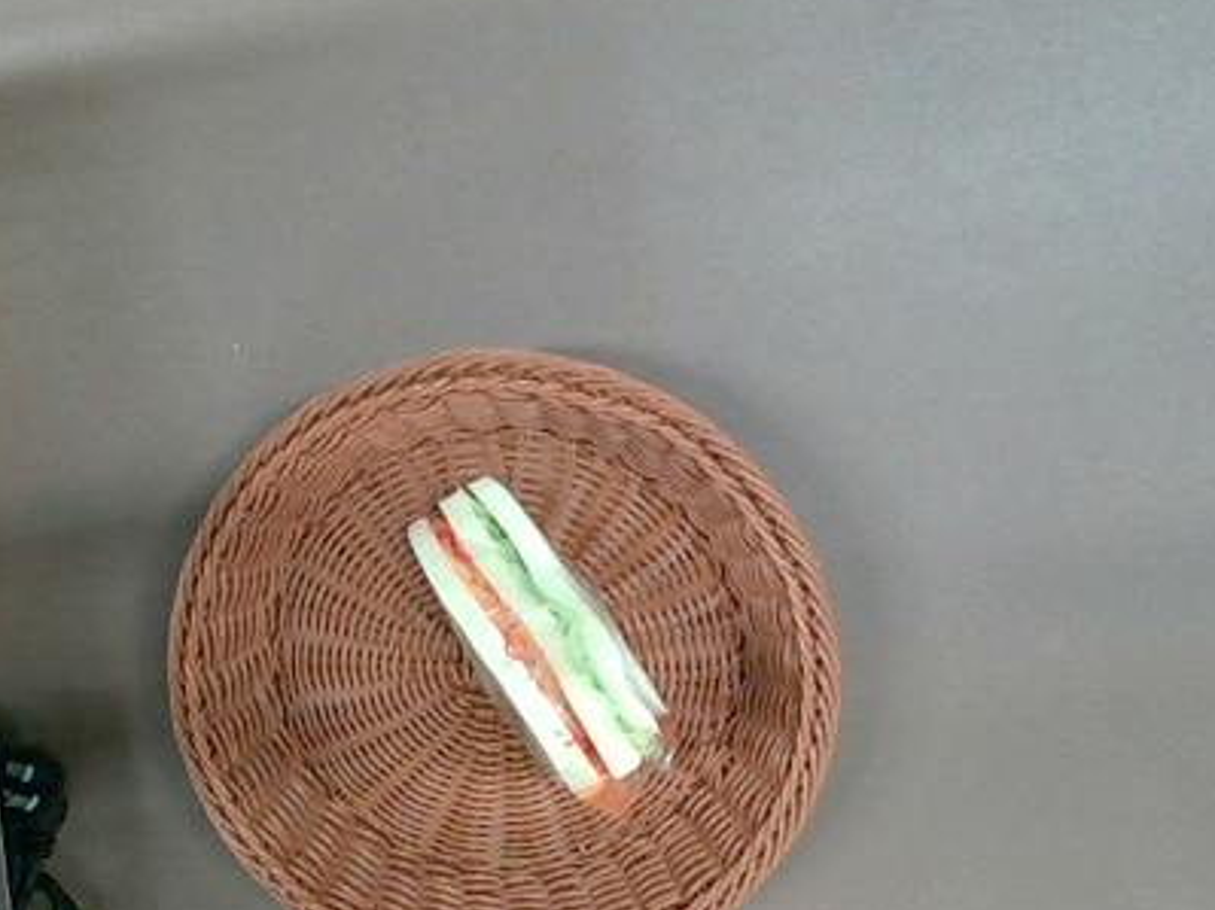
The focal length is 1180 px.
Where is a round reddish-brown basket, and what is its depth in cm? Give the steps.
Location: (366, 783)
Edge pixels: (192, 774), (816, 566)
Apparent span = sqrt((816 - 192)^2 + (774 - 566)^2) = 658 px
Actual span ≈ 29.1 cm
Depth = focal length * actual span / apparent span = 1180 * 29.1 / 658 = 52.2 cm
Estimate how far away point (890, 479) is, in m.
0.535
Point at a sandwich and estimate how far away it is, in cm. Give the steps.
Location: (549, 652)
Edge pixels: (491, 687), (601, 606)
Apparent span = sqrt((601 - 491)^2 + (687 - 606)^2) = 137 px
Actual span ≈ 5.5 cm
Depth = focal length * actual span / apparent span = 1180 * 5.5 / 137 = 47.4 cm
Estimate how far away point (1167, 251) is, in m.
0.502
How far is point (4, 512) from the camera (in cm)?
57.1
